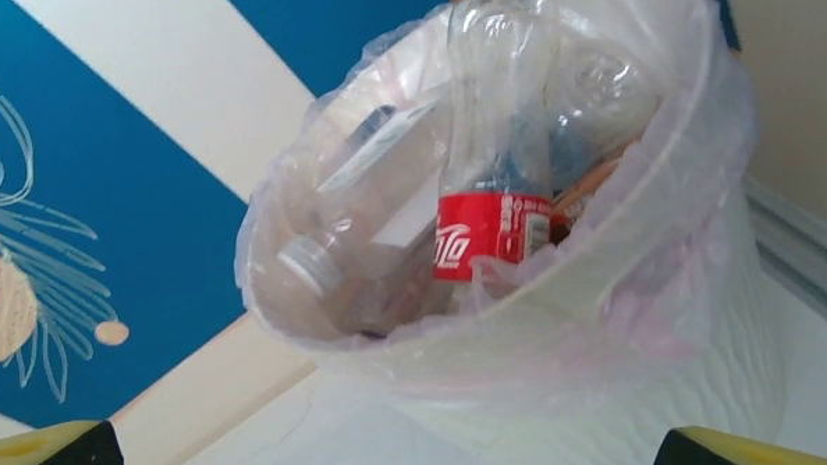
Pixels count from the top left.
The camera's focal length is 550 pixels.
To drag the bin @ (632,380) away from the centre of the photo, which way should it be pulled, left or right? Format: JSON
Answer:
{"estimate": "right"}
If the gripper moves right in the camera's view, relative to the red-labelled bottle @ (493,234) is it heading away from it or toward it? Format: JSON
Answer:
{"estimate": "toward it"}
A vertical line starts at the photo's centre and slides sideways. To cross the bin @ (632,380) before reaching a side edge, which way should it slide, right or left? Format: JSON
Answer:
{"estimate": "right"}
